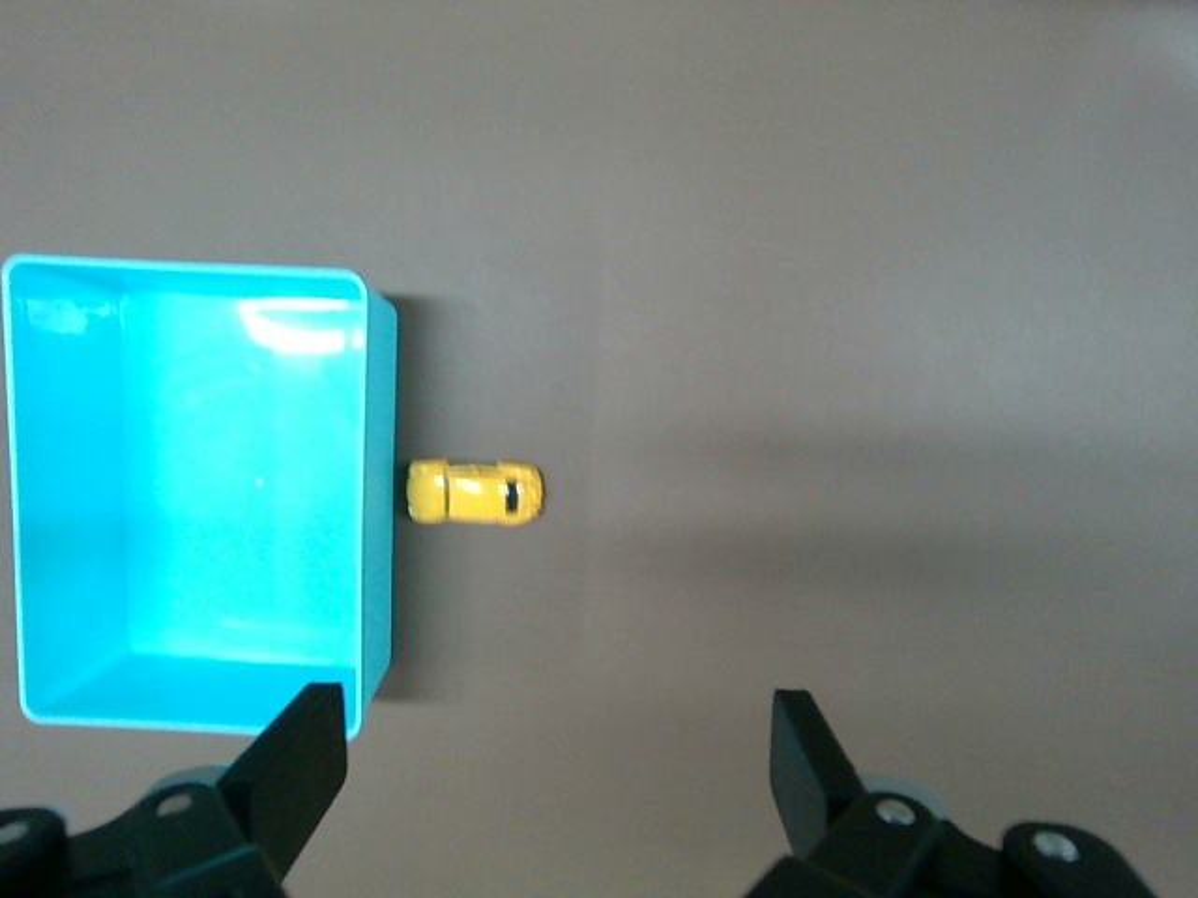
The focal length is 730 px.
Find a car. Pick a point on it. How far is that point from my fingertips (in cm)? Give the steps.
Where the fingertips would meet: at (559, 731), depth: about 16.4 cm
Car: at (500, 494), depth: about 55.2 cm
Ahead = object depth - fingertip depth = 55.2 - 16.4 = 38.8 cm
Right of the fingertips: about -6.9 cm
Down from the fingertips: about -3.4 cm
Straight-line distance = sqrt(ahead^2 + right^2 + down^2) = sqrt(38.8^2 + (-6.9)^2 + (-3.4)^2) = 39.6 cm
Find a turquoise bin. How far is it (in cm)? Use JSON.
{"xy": [201, 410], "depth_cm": 58.2}
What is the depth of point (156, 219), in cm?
56.5
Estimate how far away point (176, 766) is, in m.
0.615
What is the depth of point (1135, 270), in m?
0.559
